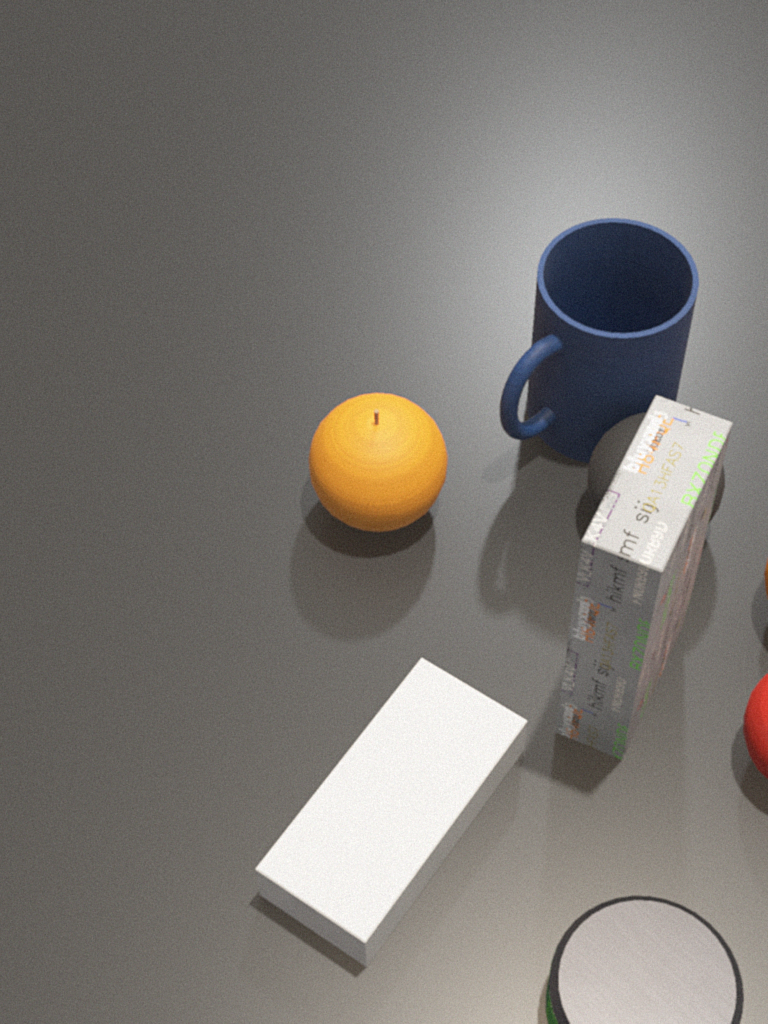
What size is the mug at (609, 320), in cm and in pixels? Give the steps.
Real size ~ 13.5 cm
Edge pixels: (571, 458), (638, 221)
Size in pixels = sqrt((638 - 571)**2 + (458 - 221)**2) = 246 px
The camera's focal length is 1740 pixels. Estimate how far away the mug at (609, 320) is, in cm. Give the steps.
Distance = focal length * real size / size in pixels = 1740 * 13.5 / 246 = 95.5 cm
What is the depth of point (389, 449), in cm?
88.9
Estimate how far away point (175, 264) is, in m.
1.053
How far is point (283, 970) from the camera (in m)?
0.801
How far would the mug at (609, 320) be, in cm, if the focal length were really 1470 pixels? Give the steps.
Distance = focal length * real size / size in pixels = 1470 * 13.5 / 246 = 80.7 cm
